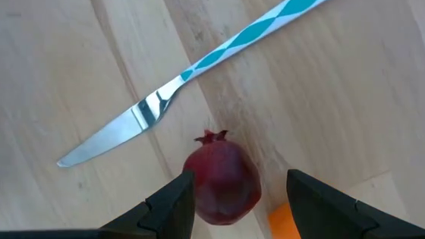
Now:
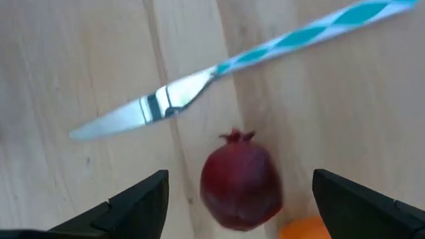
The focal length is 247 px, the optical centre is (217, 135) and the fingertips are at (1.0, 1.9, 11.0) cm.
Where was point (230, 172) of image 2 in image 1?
[208, 172]
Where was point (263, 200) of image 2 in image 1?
[241, 194]
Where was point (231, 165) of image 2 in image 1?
[209, 165]
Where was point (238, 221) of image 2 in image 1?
[221, 216]
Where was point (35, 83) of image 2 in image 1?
[16, 122]
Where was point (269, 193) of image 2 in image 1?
[247, 185]
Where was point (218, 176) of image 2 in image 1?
[197, 177]
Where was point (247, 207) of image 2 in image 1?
[227, 202]
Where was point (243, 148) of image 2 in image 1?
[217, 147]
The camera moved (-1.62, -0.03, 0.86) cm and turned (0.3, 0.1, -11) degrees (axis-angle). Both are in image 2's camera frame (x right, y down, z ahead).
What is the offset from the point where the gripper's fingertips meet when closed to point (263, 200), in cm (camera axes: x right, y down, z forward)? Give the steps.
Same point in image 1: (241, 194)
Lens distortion: small
With the camera's turn undone = (241, 194) rotated by (-0.3, -0.1, 11) degrees = (229, 199)
Disparity in x = 229 - 263 = -34 px
Pixels from centre = 229 - 217 = 12 px
Depth = (focal length · move right - pixels from centre · move ahead) / disparity = (247 · (-1.62) - 12 · 0.86) / (-34) = (-400.14 - 10.32) / (-34) = -410.46 / (-34) = 12.1 cm
Right of the camera = (x - centre x) · depth / focal length = (263 - 217) · 12.1 / 247 = 2.3 cm
Down from the camera = (y - centre y) · depth / focal length = (200 - 135) · 12.1 / 247 = 3.2 cm
Offset = (right, down, depth) - fingertips = (2.3, 3.2, 12.1) - (1.0, 1.9, 11.0) = (1.3, 1.3, 1.1) cm
Between the fingers? maybe
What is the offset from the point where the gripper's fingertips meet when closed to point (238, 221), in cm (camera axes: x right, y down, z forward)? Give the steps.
Same point in image 1: (221, 216)
Lens distortion: small
With the camera's turn undone = (221, 216) rotated by (-0.3, -0.1, 11) degrees = (205, 217)
Disparity in x = 205 - 238 = -33 px
Pixels from centre = 205 - 217 = -12 px
Depth = (focal length · move right - pixels from centre · move ahead) / disparity = (247 · (-1.62) - (-12) · 0.86) / (-33) = (-400.14 - (-10.32)) / (-33) = -389.82 / (-33) = 11.8 cm
Right of the camera = (x - centre x) · depth / focal length = (238 - 217) · 11.8 / 247 = 1.0 cm
Down from the camera = (y - centre y) · depth / focal length = (221 - 135) · 11.8 / 247 = 4.1 cm
Offset = (right, down, depth) - fingertips = (1.0, 4.1, 11.8) - (1.0, 1.9, 11.0) = (0.0, 2.2, 0.8) cm
Between the fingers? no
